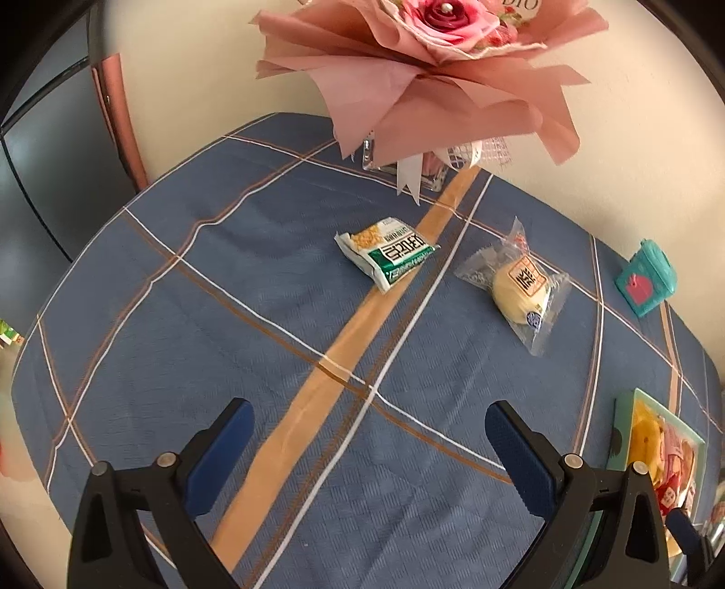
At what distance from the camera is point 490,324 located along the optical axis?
23.0 cm

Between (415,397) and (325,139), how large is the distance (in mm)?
398

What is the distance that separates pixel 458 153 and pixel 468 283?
0.120 metres

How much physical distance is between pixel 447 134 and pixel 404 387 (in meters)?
0.197

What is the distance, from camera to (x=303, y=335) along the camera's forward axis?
0.208 meters

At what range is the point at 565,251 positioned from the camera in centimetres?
29.4

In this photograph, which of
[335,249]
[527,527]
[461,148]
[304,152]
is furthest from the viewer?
[304,152]

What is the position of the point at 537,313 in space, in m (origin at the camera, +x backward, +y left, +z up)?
(-0.204, -0.144, 0.004)

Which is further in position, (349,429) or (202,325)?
(202,325)

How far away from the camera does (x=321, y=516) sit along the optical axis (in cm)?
14.7

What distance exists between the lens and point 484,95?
123 millimetres

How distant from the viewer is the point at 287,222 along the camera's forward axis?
269 mm

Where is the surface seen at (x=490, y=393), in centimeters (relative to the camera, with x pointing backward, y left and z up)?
(-20.0, -9.8, -5.9)

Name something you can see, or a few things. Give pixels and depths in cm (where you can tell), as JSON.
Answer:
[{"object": "green-and-white snack packet", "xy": [391, 253], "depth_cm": 22.6}, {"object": "counter", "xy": [272, 345], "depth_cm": 20.2}, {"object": "clear-wrapped pale bun", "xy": [521, 287]}, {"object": "pink paper-wrapped bouquet", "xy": [435, 73]}]

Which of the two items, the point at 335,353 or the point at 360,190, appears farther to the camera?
the point at 360,190

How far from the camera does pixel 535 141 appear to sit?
0.292 m

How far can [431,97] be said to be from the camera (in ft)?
0.576

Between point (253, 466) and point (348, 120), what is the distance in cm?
26.6
